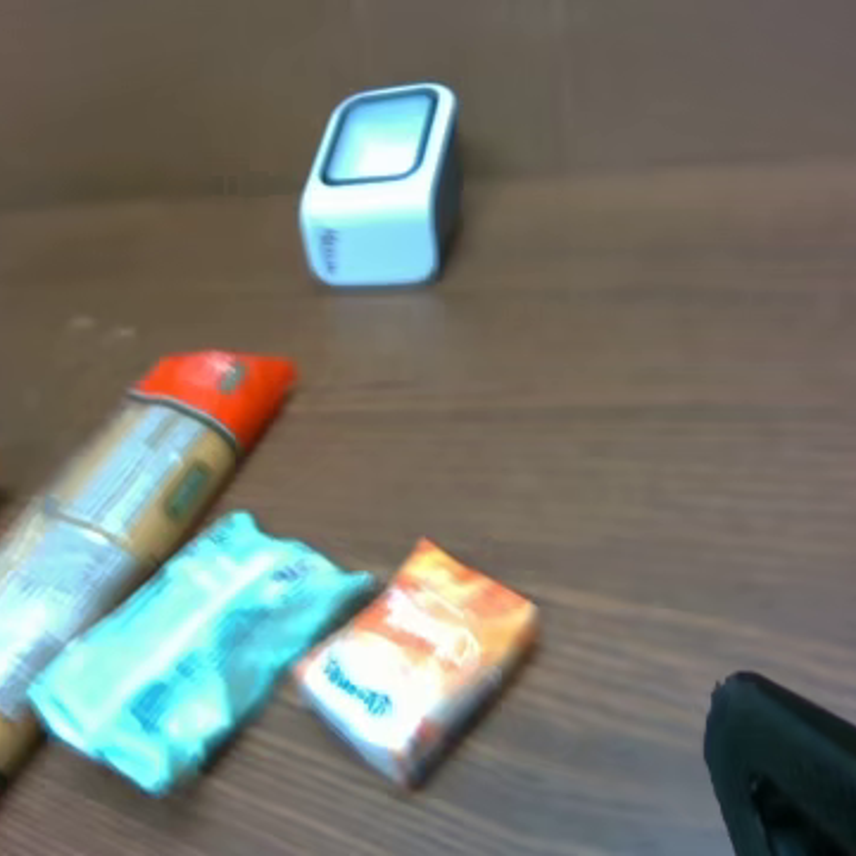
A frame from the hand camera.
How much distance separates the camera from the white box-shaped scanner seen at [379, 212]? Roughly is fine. 48 cm from the camera.
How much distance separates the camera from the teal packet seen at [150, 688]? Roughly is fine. 27 cm from the camera.
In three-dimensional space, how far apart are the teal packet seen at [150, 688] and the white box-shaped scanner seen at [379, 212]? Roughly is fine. ~32 cm
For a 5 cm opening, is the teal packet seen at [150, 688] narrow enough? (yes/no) No
